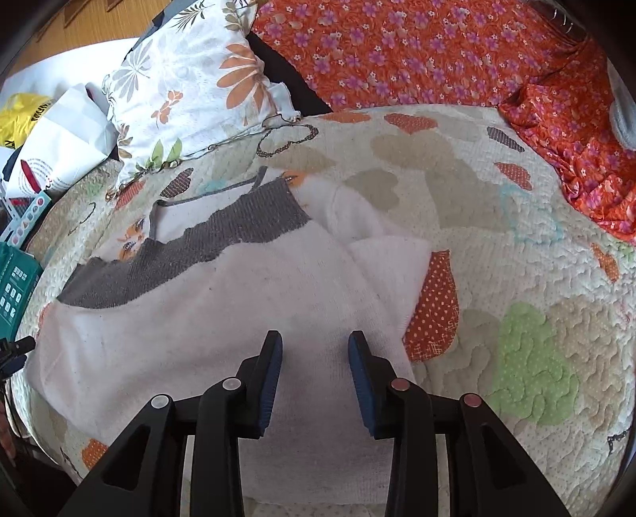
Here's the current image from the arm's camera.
What is the Euclidean distance between the spot at <285, 94> and the white sleeve at <393, 263> (centimeters)? Roughly is fine.
Answer: 42 cm.
Quick one: depth of the white sleeve at <393, 263> (centimeters)? Roughly is fine.
Answer: 15 cm.
the spot at <315, 121> further than 72 cm from cam
Answer: No.
What's nearer the camera in this picture, the spot at <278, 109> or the spot at <433, 221>?
Answer: The spot at <433, 221>.
Tell me the distance between the camera and the spot at <159, 153>. Give it in centimeters. Roughly is fine.
Answer: 38 cm.
